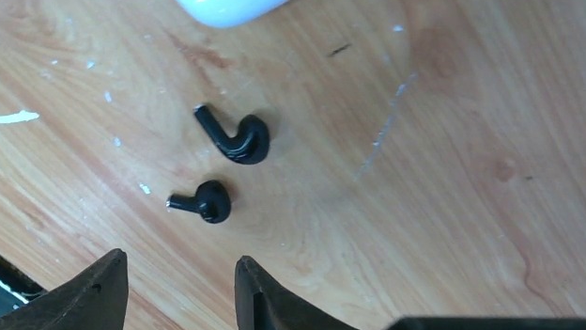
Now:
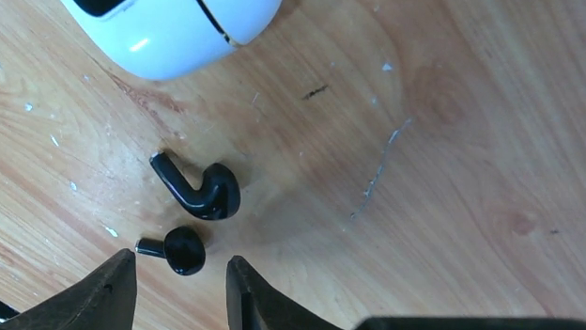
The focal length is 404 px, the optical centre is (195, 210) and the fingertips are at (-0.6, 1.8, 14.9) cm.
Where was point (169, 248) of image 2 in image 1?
[198, 201]
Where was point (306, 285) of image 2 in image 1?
[318, 239]
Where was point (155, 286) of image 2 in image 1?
[177, 246]
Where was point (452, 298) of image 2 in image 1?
[445, 249]
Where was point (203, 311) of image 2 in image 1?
[219, 273]
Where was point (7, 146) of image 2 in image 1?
[62, 102]
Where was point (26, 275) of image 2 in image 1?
[53, 239]
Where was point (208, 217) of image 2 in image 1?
[241, 161]
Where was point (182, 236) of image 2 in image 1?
[211, 189]
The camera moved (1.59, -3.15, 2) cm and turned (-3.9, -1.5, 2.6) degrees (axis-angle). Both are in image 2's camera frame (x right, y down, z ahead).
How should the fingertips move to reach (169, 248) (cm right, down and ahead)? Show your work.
Match in image 1: (198, 201)
Lens distortion: small
Corrected for the turn = (198, 201) rotated by (3.9, 1.5, -2.6) degrees = (208, 173)
Shift in y = 173 - 248 = -75 px
Pixels from centre = 173 - 210 = -37 px
Depth = (focal length * move down - pixels from centre * move ahead) / shift = (404 * (-3.15) - (-37) * 2) / (-75) = (-1272.6 - (-74)) / (-75) = -1198.6 / (-75) = 16.0 cm
Right of the camera = (x - centre x) * depth / focal length = (169 - 195) * 16.0 / 404 = -1.0 cm
Down from the camera = (y - centre y) * depth / focal length = (248 - 210) * 16.0 / 404 = 1.5 cm
Offset = (right, down, depth) - fingertips = (-1.0, 1.5, 16.0) - (-0.6, 1.8, 14.9) = (-0.4, -0.3, 1.1) cm
Between the fingers? maybe
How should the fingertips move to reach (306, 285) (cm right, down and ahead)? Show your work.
Match in image 1: (318, 239)
Lens distortion: small
Corrected for the turn = (318, 239) rotated by (3.9, 1.5, -2.6) degrees = (330, 206)
Shift in y = 206 - 285 = -79 px
Pixels from centre = 206 - 210 = -4 px
Depth = (focal length * move down - pixels from centre * move ahead) / shift = (404 * (-3.15) - (-4) * 2) / (-79) = (-1272.6 - (-8)) / (-79) = -1264.6 / (-79) = 16.0 cm
Right of the camera = (x - centre x) * depth / focal length = (306 - 195) * 16.0 / 404 = 4.4 cm
Down from the camera = (y - centre y) * depth / focal length = (285 - 210) * 16.0 / 404 = 3.0 cm
Offset = (right, down, depth) - fingertips = (4.4, 3.0, 16.0) - (-0.6, 1.8, 14.9) = (5.0, 1.2, 1.1) cm
Between the fingers? maybe
